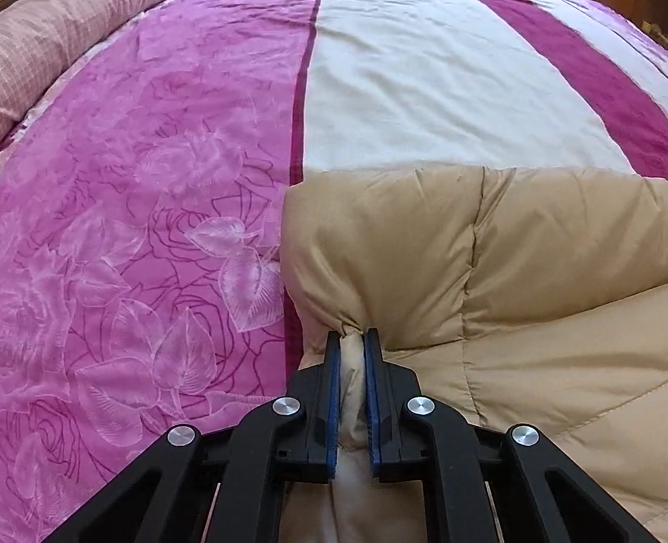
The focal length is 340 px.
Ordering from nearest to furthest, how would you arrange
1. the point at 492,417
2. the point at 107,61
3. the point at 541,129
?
the point at 492,417, the point at 541,129, the point at 107,61

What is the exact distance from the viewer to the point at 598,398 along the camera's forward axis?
0.357 feet

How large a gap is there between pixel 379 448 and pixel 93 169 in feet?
0.960

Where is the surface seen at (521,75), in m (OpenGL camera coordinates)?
(0.186, 0.196, -0.259)

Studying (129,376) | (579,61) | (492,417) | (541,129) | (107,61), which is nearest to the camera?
(492,417)

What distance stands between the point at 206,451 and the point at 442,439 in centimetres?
5.4

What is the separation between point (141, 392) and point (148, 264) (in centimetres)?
7.4

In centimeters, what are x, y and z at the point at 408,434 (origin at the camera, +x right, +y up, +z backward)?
(1.7, -3.9, -7.2)

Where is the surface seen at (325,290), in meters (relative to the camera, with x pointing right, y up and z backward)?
(-0.003, -0.007, -0.119)

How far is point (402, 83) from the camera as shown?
248 millimetres

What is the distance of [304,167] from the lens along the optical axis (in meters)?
0.206

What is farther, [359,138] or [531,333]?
[359,138]

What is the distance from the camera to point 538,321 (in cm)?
13.4

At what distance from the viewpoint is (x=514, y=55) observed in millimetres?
285

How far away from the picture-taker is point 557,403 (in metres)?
0.112

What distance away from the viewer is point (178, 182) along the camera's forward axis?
206mm

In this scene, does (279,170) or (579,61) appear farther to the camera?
(579,61)

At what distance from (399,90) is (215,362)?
236 mm

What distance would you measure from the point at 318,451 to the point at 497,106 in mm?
275

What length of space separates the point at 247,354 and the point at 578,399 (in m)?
0.152

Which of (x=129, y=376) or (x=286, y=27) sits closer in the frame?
(x=129, y=376)

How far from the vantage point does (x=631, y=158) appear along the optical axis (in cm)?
20.2

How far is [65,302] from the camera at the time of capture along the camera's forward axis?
0.163 metres
